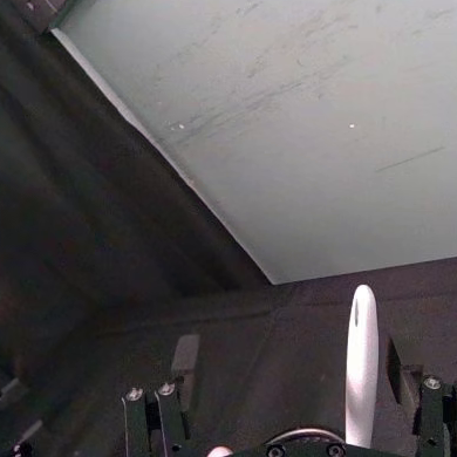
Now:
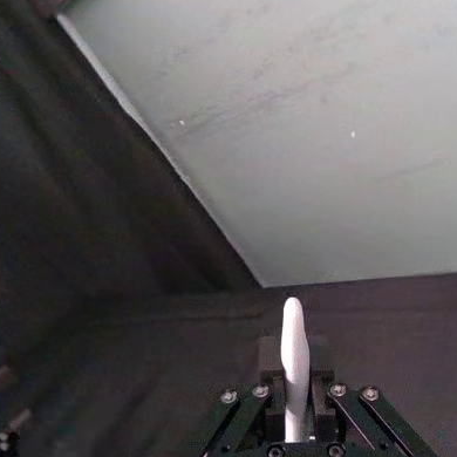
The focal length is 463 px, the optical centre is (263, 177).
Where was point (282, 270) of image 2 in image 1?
[293, 267]
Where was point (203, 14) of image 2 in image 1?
[194, 17]
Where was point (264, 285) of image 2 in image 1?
[274, 282]
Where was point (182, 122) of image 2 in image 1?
[181, 126]
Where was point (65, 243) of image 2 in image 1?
[73, 254]
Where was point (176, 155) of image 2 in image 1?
[178, 159]
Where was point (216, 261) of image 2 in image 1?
[225, 263]
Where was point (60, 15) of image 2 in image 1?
[54, 28]
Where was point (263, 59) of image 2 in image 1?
[256, 57]
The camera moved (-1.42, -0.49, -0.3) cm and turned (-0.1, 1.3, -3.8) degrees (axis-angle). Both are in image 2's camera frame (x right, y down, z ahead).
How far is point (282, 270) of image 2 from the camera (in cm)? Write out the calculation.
Same point in image 1: (293, 267)
Lens distortion: small
Corrected for the turn = (293, 267) rotated by (0.1, -1.3, 3.8) degrees = (276, 268)
Parallax in x = 276 - 282 = -6 px, too small to triangulate
Depth ~ 104.9 cm
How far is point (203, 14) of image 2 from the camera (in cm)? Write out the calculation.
Same point in image 1: (194, 17)
Lens distortion: small
Corrected for the turn = (194, 17) rotated by (0.1, -1.3, 3.8) degrees = (194, 11)
Parallax in x = 194 - 203 = -9 px, too small to triangulate
Depth ~ 75.0 cm
